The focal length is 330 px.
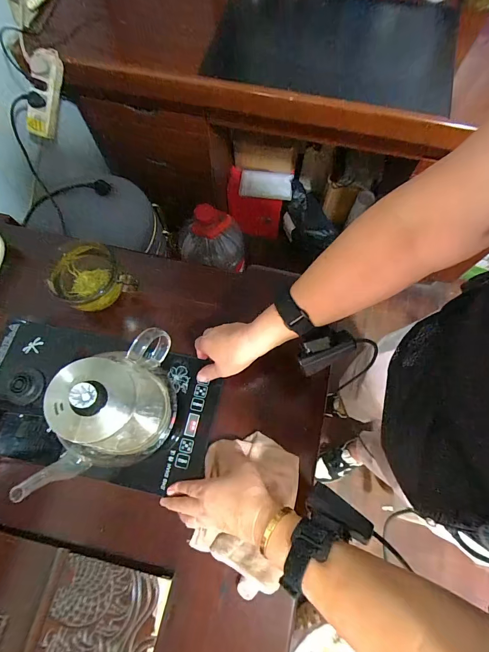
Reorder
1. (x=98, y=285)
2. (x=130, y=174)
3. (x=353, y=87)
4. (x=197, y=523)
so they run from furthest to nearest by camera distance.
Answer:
(x=130, y=174) → (x=353, y=87) → (x=98, y=285) → (x=197, y=523)

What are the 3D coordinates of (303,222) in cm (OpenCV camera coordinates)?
(22.1, -38.6, 124.1)

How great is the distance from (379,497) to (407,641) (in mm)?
990

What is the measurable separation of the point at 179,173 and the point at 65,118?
0.371 m

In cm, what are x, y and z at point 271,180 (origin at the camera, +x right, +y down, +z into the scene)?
(9.6, -51.3, 116.9)

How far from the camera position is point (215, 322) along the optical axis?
0.596 meters

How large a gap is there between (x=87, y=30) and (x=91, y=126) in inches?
8.93

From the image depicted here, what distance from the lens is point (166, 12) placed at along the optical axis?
3.060 ft

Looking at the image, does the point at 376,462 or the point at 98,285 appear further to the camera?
the point at 376,462

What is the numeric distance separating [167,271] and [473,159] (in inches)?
18.37

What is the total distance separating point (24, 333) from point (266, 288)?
40.2 centimetres

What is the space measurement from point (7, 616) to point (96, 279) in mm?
459

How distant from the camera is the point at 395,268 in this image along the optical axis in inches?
12.36

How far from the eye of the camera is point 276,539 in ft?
1.066

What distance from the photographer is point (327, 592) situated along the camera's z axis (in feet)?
0.906

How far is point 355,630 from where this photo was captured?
0.254 meters

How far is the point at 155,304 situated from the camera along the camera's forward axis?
580 millimetres

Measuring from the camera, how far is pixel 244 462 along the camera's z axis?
415 mm

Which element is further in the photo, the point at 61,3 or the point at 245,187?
the point at 245,187

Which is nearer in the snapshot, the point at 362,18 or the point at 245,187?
the point at 362,18

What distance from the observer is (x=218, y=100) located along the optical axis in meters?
0.720

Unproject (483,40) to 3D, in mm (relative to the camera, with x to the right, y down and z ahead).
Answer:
(561, -669, 778)

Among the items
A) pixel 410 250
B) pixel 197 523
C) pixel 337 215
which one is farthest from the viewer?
pixel 337 215
